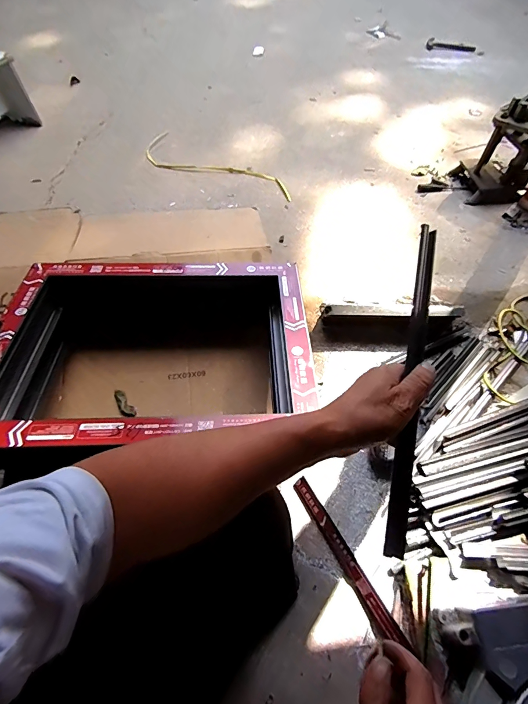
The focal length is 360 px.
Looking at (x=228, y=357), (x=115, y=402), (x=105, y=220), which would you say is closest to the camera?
(x=115, y=402)

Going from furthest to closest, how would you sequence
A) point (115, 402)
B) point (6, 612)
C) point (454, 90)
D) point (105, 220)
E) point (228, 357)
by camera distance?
point (454, 90), point (105, 220), point (228, 357), point (115, 402), point (6, 612)

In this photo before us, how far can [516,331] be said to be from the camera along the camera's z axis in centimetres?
102.9

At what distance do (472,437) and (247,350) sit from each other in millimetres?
604

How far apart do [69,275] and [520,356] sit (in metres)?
1.187

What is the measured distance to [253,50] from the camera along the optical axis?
2.213m

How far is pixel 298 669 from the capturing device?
64.5 cm

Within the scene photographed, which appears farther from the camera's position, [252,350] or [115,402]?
[252,350]

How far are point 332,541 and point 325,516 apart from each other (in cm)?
4.8

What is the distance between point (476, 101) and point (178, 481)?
7.935ft

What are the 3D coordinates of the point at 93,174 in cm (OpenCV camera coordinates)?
(-67.8, -70.5, 141.8)

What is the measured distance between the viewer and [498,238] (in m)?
1.202

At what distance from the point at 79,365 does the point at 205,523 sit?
73.9 centimetres

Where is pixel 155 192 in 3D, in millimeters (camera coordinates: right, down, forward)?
(-401, -589, 1317)

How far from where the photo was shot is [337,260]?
1.127 metres

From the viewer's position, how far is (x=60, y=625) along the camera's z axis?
0.222m

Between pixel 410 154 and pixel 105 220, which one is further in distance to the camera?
pixel 410 154

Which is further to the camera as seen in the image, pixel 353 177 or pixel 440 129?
pixel 440 129

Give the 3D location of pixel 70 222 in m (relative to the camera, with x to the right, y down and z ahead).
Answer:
(-0.622, -0.415, 1.150)

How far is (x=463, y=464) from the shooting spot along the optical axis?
79.5cm

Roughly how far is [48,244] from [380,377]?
112.9 centimetres

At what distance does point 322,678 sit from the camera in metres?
0.638

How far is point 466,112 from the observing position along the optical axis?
70.06 inches
